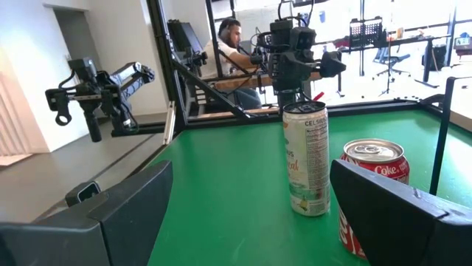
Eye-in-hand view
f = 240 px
Prompt: Operator question: is the red can on the right of the gripper?
Response: Yes

Prompt: Tell me how far into the scene the red can sits, measured from the camera.
Response: 221 millimeters

